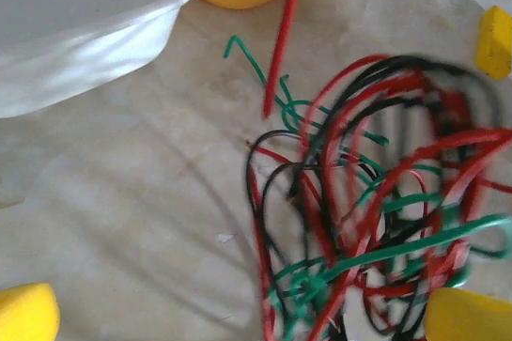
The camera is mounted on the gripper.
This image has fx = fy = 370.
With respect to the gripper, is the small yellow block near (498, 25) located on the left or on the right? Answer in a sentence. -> Measured against the claw, the small yellow block near (498, 25) lies right.
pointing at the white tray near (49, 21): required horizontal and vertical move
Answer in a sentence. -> Depth aside, aligning with the white tray near (49, 21) needs a move of 11.7 cm left and 5.6 cm up.
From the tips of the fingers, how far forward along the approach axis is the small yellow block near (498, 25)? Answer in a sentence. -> The forward offset of the small yellow block near (498, 25) from the gripper's fingertips along the gripper's pointing direction is 33.4 cm.
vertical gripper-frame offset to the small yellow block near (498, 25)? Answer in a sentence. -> The gripper's vertical error to the small yellow block near (498, 25), expressed in its own frame, is 4.1 cm up.
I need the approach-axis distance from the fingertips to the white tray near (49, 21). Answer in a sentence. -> In the pointing direction, the distance still to close between the jaws and the white tray near (49, 21) is 16.9 cm.
